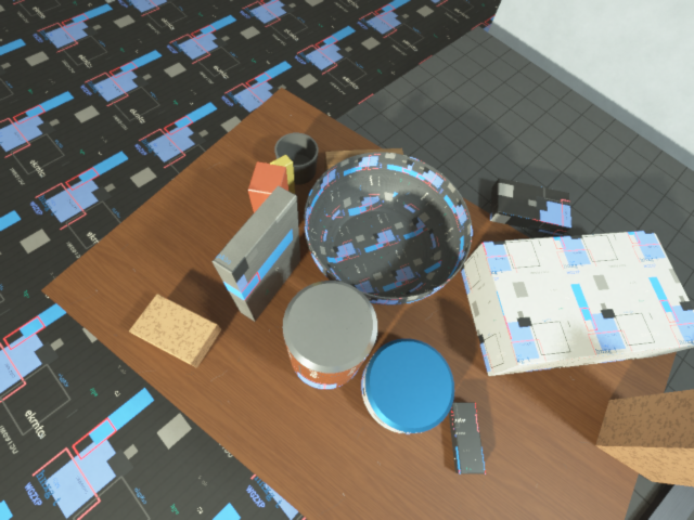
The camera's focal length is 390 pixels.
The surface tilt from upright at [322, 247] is 38 degrees.
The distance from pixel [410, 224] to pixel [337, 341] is 21.5 centimetres.
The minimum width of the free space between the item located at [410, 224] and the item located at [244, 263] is 0.6 centimetres.
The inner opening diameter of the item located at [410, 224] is 16.5 centimetres.
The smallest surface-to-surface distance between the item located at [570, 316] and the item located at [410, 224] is 1.5 centimetres.
